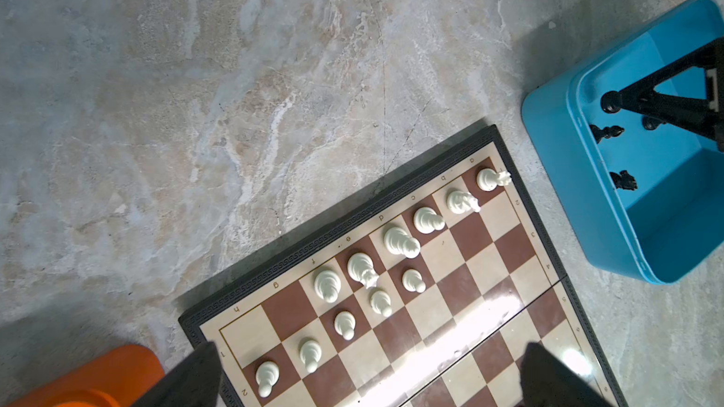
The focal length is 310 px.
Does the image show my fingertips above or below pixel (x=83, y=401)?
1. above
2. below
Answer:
1.
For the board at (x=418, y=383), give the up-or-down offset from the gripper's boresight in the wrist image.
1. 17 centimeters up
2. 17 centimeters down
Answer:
2.
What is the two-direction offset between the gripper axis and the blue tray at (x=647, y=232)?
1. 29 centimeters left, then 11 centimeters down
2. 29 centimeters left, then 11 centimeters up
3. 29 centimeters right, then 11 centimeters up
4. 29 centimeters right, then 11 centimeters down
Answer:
4.
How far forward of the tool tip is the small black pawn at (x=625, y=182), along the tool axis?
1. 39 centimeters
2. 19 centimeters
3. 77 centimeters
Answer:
2.
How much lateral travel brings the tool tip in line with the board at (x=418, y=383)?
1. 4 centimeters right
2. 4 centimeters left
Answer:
1.
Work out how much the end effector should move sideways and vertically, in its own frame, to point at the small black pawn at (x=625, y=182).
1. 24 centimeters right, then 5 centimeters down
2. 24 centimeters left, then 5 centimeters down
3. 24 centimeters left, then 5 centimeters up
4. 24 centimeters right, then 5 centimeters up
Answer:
1.
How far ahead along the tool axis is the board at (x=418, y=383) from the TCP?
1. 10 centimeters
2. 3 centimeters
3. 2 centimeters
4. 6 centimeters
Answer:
1.
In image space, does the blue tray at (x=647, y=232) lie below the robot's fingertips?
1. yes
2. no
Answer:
2.
